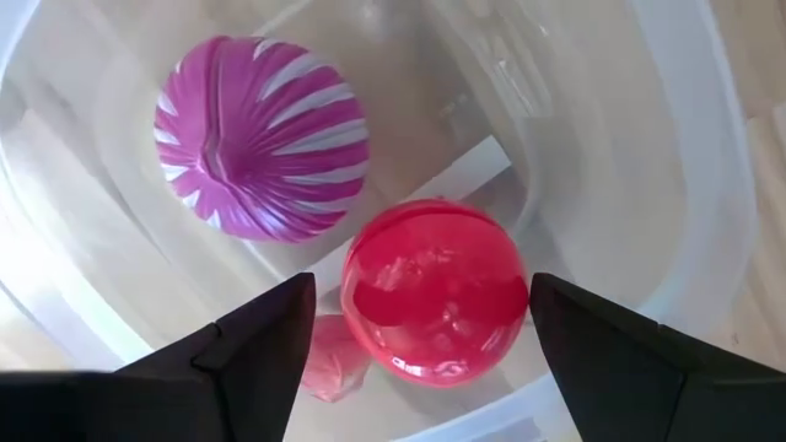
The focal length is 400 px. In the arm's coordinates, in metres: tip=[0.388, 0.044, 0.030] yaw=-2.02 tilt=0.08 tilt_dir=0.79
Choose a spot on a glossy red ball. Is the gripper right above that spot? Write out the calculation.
Glossy red ball: at (436, 292)
Going straight down, the gripper lands at: (433, 294)
Error right in the picture ≈ 0.001 m
Error up in the picture ≈ 0.005 m
Picture right, in the arm's axes = (cos(yaw), sin(yaw)) = (cos(-2.02), sin(-2.02)) = (-0.434, -0.901)
Picture up, in the arm's axes = (-sin(yaw), cos(yaw)) = (0.901, -0.434)
Move = error right * picture right + error up * picture up = 0.001 * (-0.434, -0.901) + 0.005 * (0.901, -0.434) = (0.004, -0.003) m
New position = tip + move = (0.388, 0.044) + (0.004, -0.003) = (0.392, 0.041) m
Distance to move = sqrt(0.004^2 + (-0.003)^2) = 0.005 m
Lined up (within 0.02 m)? 0.005 < 0.02, so yes
